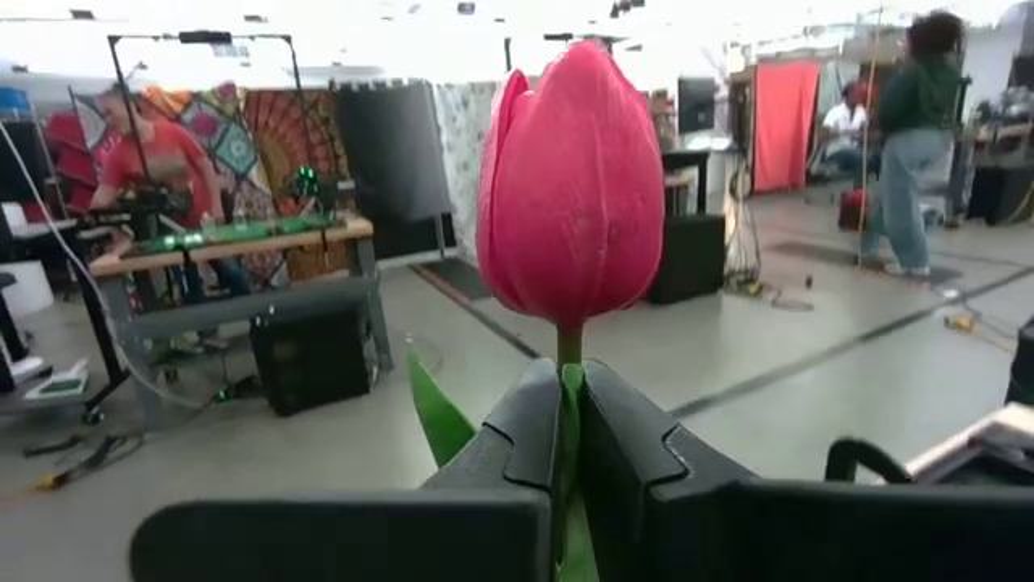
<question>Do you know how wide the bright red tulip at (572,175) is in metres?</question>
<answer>0.033 metres</answer>
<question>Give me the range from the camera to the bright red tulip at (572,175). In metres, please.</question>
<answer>0.088 metres</answer>
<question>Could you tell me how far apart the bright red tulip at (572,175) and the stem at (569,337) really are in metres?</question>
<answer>0.031 metres</answer>
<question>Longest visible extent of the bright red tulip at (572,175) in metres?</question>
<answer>0.049 metres</answer>
